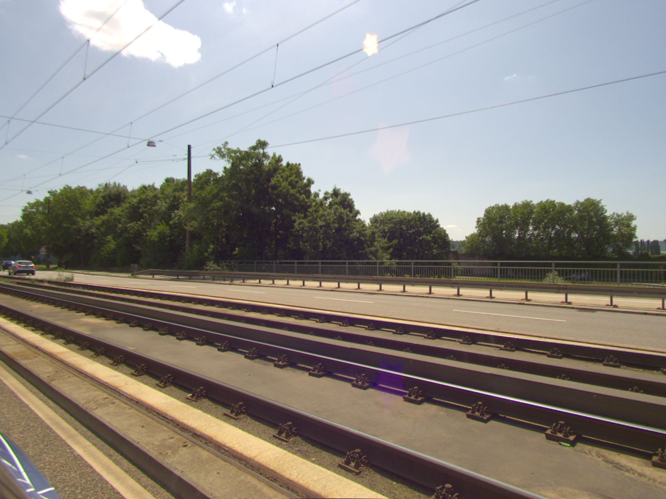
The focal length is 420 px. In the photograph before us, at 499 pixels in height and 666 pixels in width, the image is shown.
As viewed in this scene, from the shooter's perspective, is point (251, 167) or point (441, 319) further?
point (251, 167)

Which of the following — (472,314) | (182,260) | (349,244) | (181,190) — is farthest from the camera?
(181,190)

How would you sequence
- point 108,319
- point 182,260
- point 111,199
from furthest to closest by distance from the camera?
point 111,199, point 182,260, point 108,319

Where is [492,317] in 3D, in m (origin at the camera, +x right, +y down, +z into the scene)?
(4.34, 1.79, 11.25)

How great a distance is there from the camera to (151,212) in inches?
1926

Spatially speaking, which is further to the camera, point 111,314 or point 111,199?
point 111,199

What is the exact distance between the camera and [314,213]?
3125cm

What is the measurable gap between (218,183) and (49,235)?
52086 millimetres

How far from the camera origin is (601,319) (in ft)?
35.2

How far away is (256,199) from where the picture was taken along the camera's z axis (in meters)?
33.8

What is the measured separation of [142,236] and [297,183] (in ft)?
84.8

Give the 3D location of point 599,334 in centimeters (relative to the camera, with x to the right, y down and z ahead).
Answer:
(547, 170, 843)

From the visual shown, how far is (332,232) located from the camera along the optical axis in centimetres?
3588

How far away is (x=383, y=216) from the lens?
76.6 m

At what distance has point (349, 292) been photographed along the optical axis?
20.5 m

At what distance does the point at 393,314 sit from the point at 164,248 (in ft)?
120

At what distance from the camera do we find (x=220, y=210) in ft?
110

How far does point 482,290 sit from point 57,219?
252ft

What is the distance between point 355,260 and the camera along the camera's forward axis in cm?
3280

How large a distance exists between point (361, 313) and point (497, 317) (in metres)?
3.69

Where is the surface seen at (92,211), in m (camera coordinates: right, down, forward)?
(-42.54, -6.54, 74.40)

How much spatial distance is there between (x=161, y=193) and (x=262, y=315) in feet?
171

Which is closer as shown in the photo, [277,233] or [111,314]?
[111,314]
